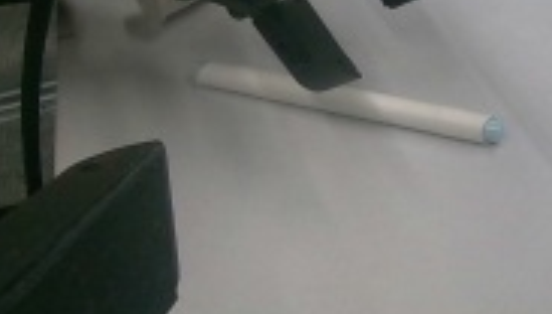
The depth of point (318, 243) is 25.4 centimetres.
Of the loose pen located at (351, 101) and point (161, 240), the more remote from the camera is the loose pen located at (351, 101).
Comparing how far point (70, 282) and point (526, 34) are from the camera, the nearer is point (70, 282).
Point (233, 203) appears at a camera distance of 27.4 centimetres.
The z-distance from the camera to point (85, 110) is 32.4 centimetres.
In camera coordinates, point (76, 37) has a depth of 36.3 centimetres.
